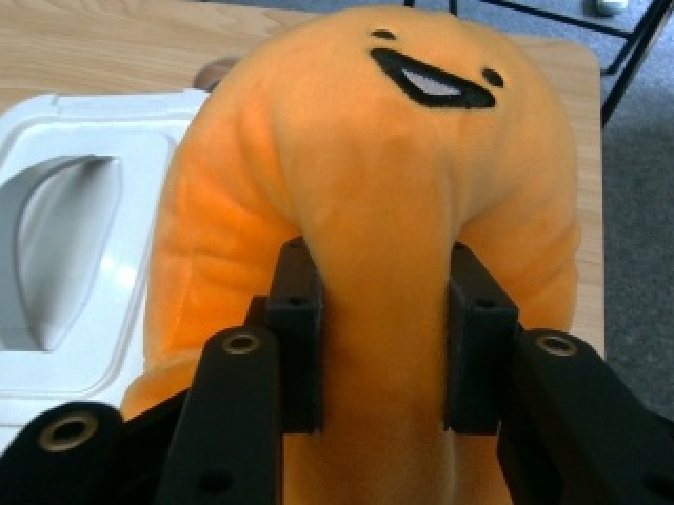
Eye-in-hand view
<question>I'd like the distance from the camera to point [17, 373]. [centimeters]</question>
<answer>It's about 21.9 cm away.</answer>
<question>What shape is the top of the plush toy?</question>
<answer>The top of the plush toy is rounded, like a dome.</answer>
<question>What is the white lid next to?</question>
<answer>An orange plush toy</answer>
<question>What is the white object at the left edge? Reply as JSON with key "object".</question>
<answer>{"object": "white plastic lid with a handle"}</answer>
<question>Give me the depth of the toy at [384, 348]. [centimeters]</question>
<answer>Approximately 8.4 cm.</answer>
